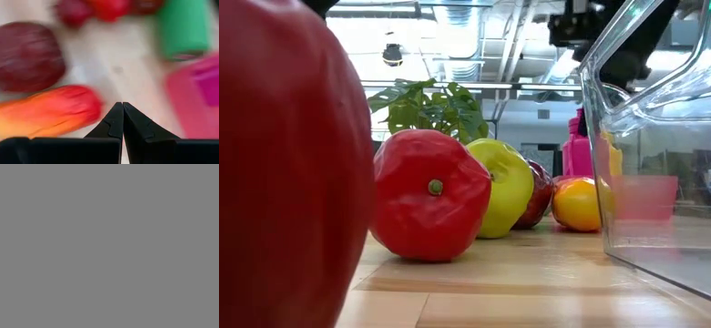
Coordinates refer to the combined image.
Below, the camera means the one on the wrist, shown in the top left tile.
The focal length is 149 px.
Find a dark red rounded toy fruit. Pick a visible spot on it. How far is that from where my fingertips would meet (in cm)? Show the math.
Where the fingertips would meet: pixel (122, 107), depth ≈ 10.9 cm
Dark red rounded toy fruit: pixel (19, 56), depth ≈ 12.7 cm
Ahead = object depth − fingertip depth = 12.7 − 10.9 = 1.8 cm
Right of the fingertips ≈ -8.7 cm
Down from the fingertips ≈ -4.1 cm
Total distance = √(ahead² + right² + down²) = √(1.8² + (-8.7)² + (-4.1)²) = 9.8 cm
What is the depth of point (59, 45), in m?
0.147
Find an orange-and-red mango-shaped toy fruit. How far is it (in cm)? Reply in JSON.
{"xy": [45, 111], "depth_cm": 14.4}
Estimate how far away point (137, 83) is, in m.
0.243
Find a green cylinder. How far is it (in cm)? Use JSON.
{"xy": [185, 28], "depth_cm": 21.7}
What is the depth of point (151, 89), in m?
0.250
